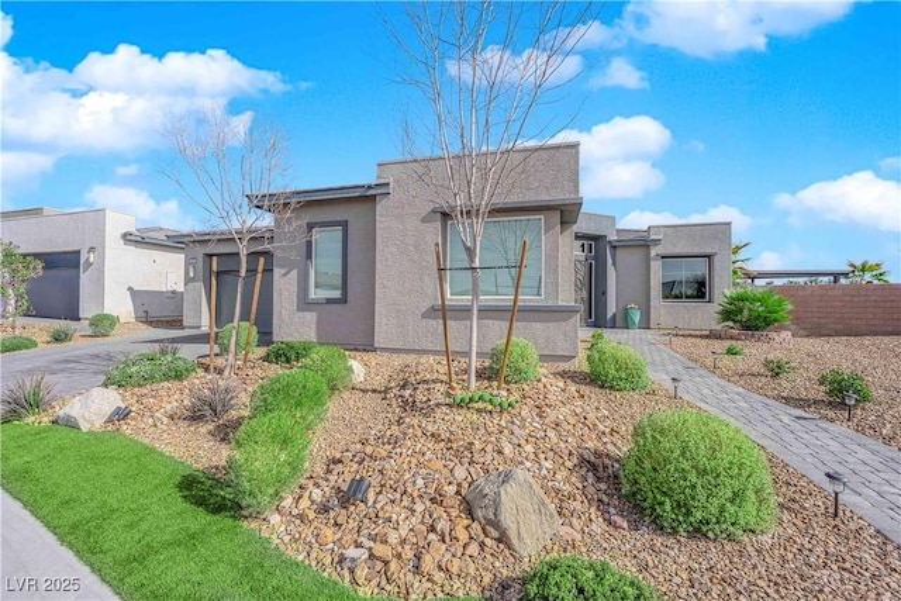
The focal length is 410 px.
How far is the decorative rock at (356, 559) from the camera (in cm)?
298.8
